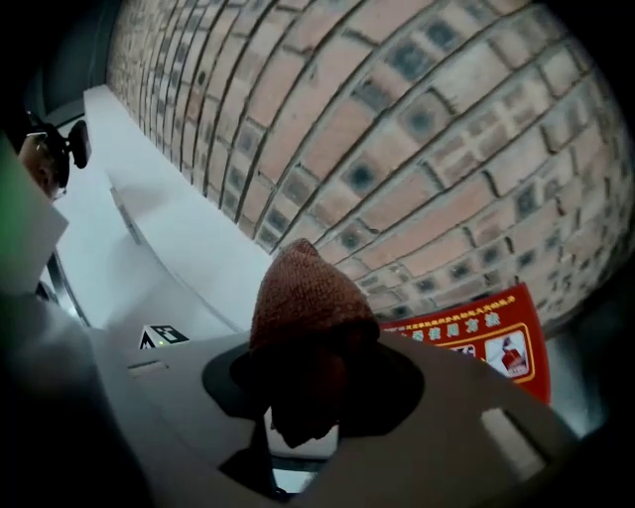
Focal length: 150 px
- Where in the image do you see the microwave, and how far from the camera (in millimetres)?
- I can't see the microwave here.
- What's the range from the camera to the surface at (193, 245)? Tell me briefly.
- About 302 millimetres from the camera.
- Find the brick wall. Give the pixel, then the depth in millimetres.
- (397, 130), 136 millimetres
